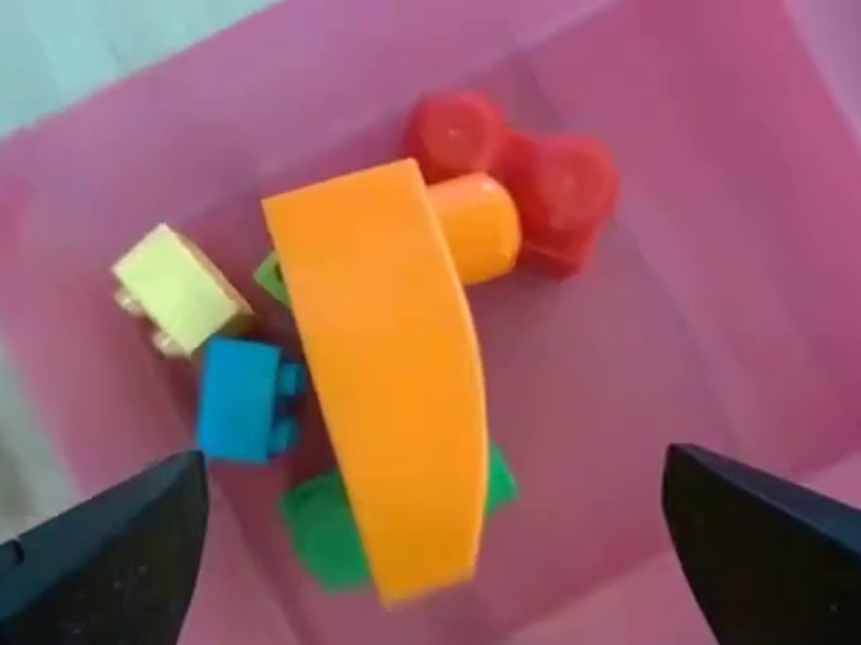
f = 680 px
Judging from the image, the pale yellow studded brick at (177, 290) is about 0.032 m long.
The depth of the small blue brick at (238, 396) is 0.180 m.
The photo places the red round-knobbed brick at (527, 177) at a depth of 0.182 m.
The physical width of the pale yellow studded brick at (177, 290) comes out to 0.023 m.
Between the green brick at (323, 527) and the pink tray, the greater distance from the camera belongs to the pink tray.
